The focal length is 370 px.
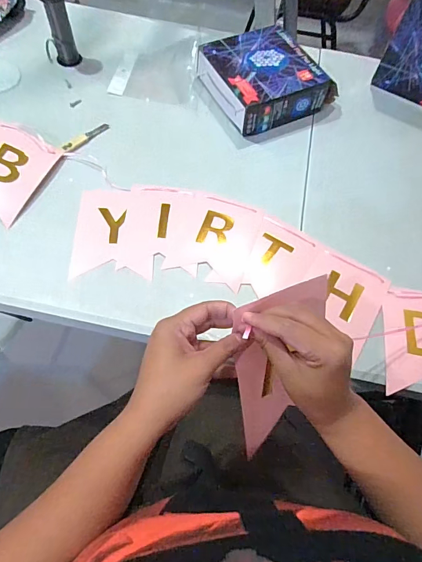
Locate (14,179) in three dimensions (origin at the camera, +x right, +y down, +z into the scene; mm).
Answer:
(-314, -163, 587)

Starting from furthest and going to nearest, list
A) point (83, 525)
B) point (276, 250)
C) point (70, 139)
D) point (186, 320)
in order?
point (70, 139) → point (276, 250) → point (186, 320) → point (83, 525)

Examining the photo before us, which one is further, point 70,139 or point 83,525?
point 70,139

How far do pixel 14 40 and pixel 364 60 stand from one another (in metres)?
0.75

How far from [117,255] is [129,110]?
329 millimetres

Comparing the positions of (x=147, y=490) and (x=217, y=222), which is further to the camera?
(x=217, y=222)

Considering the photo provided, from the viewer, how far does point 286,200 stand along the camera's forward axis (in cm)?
63.7

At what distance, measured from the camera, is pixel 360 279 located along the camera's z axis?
1.832ft

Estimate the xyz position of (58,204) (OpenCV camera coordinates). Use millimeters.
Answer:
(-243, -122, 587)

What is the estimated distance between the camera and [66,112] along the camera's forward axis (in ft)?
2.26

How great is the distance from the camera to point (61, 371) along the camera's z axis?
1.13 meters

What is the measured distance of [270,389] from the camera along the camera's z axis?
368 mm

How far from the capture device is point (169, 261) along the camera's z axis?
0.55m

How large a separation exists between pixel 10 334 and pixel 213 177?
89.5cm

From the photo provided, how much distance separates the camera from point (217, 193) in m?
0.64

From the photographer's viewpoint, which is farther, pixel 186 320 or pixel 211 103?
pixel 211 103

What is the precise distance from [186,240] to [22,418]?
87.5 cm

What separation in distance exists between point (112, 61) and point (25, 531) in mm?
816

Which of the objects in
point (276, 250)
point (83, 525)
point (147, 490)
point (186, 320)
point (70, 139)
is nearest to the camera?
point (83, 525)

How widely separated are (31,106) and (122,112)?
0.17 metres

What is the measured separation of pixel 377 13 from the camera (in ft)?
6.31

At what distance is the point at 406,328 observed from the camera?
52.8 centimetres

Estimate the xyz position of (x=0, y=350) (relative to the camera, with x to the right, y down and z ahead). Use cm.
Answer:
(-66.9, 22.2, 117.0)
